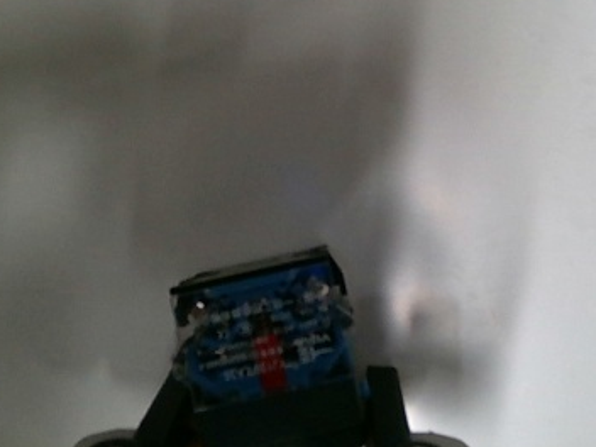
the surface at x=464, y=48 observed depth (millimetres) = 156
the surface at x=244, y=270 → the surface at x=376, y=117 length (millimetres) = 49
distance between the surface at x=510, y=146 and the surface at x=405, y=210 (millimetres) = 30
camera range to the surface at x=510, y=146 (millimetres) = 158
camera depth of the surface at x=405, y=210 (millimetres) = 161
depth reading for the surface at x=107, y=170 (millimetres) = 164
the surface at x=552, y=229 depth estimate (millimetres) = 160
